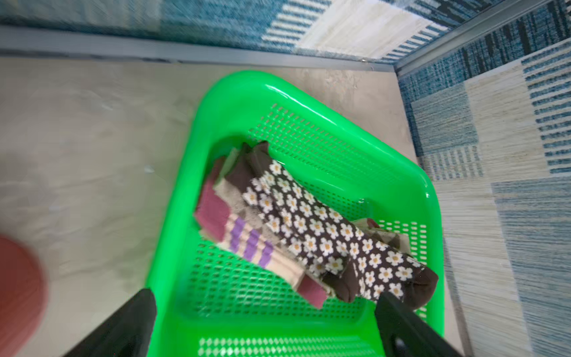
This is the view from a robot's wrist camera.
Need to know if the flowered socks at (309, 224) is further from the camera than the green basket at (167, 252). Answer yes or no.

yes

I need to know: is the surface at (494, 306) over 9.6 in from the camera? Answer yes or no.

yes

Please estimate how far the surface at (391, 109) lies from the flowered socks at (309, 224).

14.5 in

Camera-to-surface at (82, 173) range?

7.3 in

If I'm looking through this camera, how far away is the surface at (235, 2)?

9.6 in

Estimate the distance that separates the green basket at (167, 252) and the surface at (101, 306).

3.5 in

